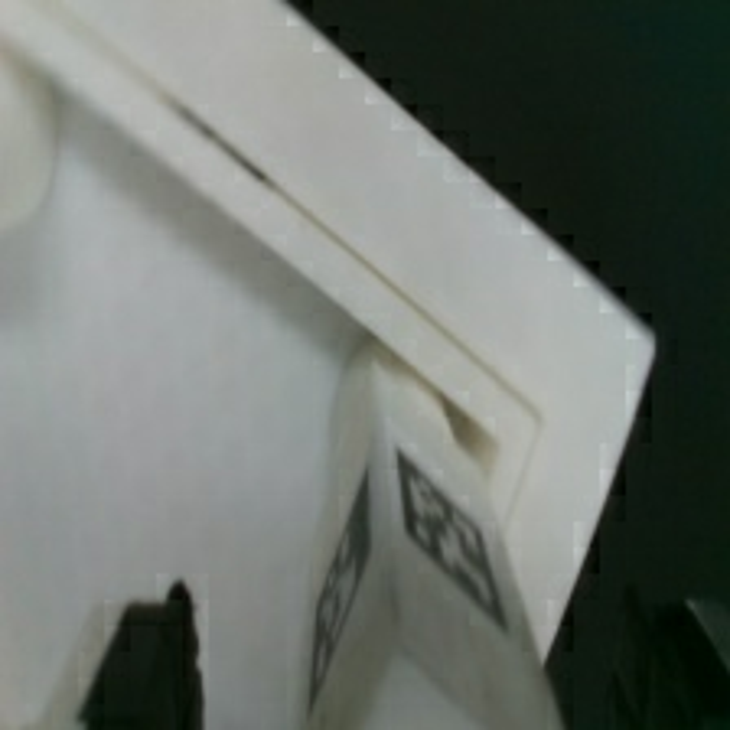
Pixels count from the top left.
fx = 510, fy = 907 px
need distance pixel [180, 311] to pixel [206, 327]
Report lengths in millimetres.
7mm
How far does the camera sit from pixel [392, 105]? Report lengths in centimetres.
11.0cm
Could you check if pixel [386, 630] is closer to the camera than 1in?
No
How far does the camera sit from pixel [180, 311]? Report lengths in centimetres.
14.0cm
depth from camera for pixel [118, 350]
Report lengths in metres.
0.142m
